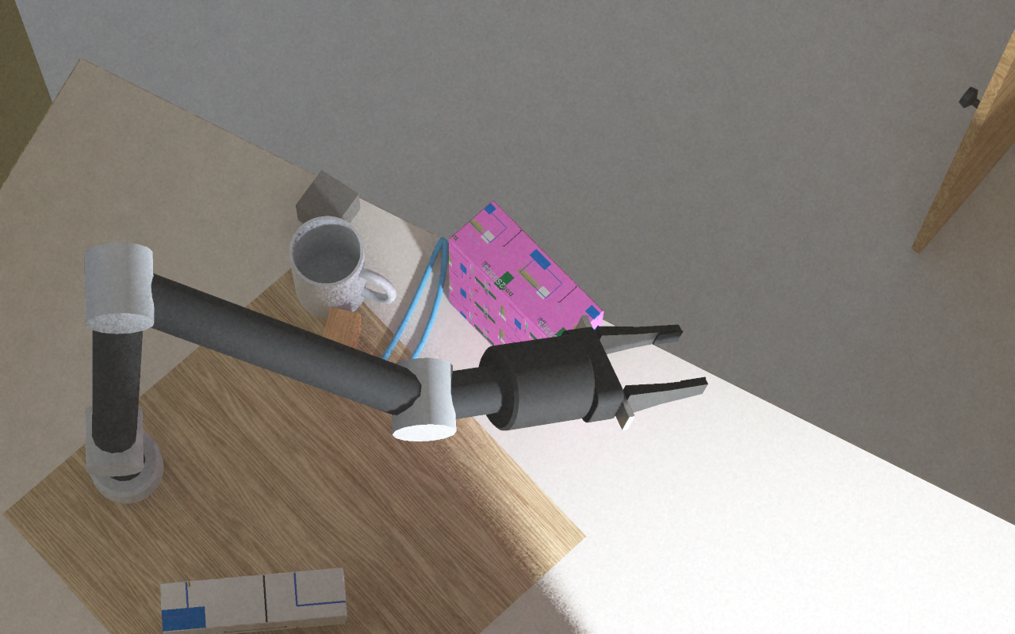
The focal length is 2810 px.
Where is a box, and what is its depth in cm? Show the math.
Pixel: (254, 602)
Edges: (161, 611), (345, 595)
Apparent size = √((345 − 161)² + (611 − 595)²) = 185 px
Actual size ≈ 17.5 cm
Distance = focal length × actual size ÷ apparent size = 2810 × 17.5 ÷ 185 = 265.8 cm
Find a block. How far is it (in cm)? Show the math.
Pixel: (327, 200)
Edges: (305, 191), (350, 221)
Apparent size = √((350 − 305)² + (221 − 191)²) = 54 px
Actual size ≈ 5.4 cm
Distance = focal length × actual size ÷ apparent size = 2810 × 5.4 ÷ 54 = 281.0 cm
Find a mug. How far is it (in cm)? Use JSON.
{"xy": [333, 268], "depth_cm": 282.2}
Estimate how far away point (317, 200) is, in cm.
280.0
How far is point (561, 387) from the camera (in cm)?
241.2
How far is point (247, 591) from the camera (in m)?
2.687
